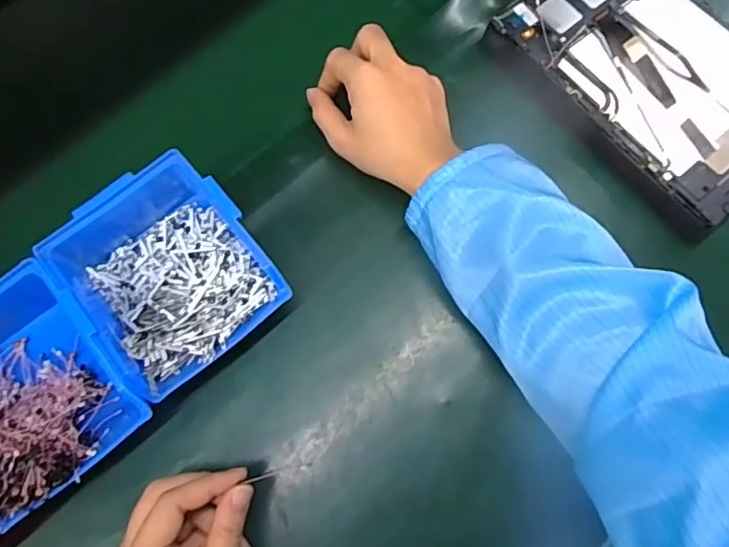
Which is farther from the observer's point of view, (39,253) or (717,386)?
(39,253)

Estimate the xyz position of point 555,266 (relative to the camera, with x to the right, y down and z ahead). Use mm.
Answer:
(125, -4, 360)

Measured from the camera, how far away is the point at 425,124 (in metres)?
0.409

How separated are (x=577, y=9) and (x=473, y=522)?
0.414m

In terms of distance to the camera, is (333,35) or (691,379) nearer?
(691,379)

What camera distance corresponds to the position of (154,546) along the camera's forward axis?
328 mm

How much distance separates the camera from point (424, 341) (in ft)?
1.379

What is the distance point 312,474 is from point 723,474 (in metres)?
0.255

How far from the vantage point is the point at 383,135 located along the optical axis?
407 mm

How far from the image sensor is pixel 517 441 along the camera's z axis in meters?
0.399

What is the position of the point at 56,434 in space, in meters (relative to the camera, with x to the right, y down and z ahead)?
(-0.209, 0.109, 0.375)

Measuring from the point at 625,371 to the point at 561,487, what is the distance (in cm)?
10.7

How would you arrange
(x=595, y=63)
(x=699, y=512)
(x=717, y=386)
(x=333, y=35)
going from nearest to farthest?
1. (x=699, y=512)
2. (x=717, y=386)
3. (x=595, y=63)
4. (x=333, y=35)

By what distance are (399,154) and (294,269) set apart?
0.119 m

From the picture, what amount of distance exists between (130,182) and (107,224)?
51 millimetres

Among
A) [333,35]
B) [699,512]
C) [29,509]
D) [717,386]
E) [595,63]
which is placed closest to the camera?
[699,512]

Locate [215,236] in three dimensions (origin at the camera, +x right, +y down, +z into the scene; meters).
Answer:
(-0.114, -0.028, 0.423)

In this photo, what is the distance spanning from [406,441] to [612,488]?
143mm

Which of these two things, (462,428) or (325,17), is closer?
(462,428)

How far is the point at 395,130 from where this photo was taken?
15.97 inches

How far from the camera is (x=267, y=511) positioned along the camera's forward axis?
0.400 m

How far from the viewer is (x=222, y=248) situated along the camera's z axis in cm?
41.8

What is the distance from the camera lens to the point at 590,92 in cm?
43.9
